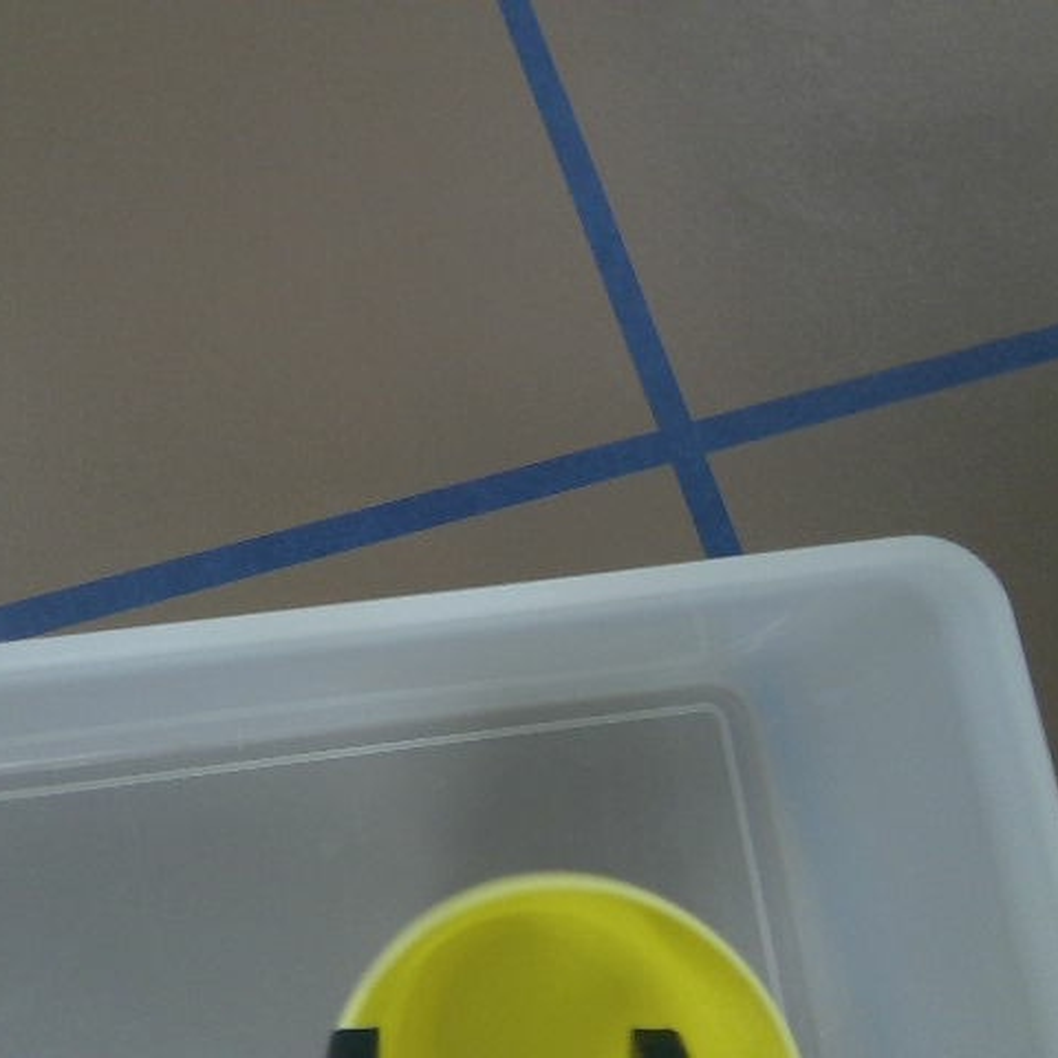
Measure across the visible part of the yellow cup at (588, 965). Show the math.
True size: about 8.1 cm
Endpoints: (373, 965), (746, 965)
Size in pixels = 746 - 373 = 373 px
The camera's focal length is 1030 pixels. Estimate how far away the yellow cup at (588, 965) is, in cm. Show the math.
Distance from the camera = focal length * true size / size in pixels = 1030 * 8.1 / 373 = 22.4 cm
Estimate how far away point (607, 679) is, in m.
0.247
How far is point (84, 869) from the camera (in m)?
0.242
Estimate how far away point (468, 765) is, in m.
0.252
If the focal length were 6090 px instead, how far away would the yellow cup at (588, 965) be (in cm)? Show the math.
Distance from the camera = focal length * true size / size in pixels = 6090 * 8.1 / 373 = 132.2 cm
